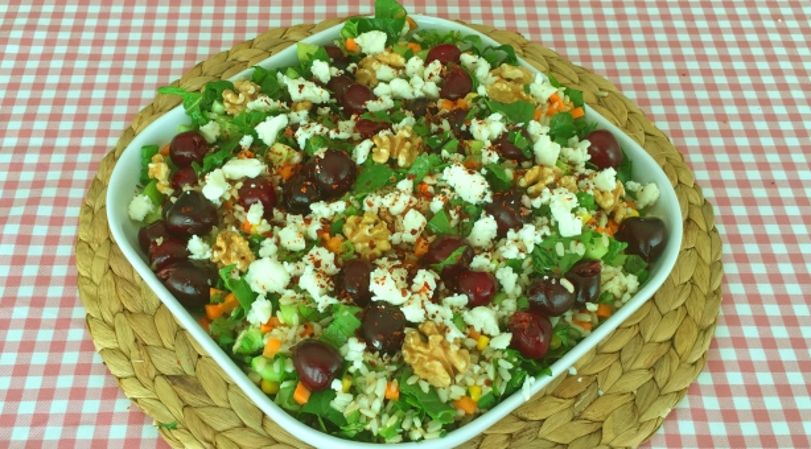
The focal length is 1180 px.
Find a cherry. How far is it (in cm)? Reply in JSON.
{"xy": [189, 280], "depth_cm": 52.1}
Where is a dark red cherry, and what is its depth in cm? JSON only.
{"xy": [317, 363], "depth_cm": 48.9}
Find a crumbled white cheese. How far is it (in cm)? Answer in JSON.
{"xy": [468, 184], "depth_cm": 55.6}
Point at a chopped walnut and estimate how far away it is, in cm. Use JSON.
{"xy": [435, 354], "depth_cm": 49.7}
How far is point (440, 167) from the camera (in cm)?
57.4
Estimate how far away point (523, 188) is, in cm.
57.4
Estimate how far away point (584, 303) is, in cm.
53.6
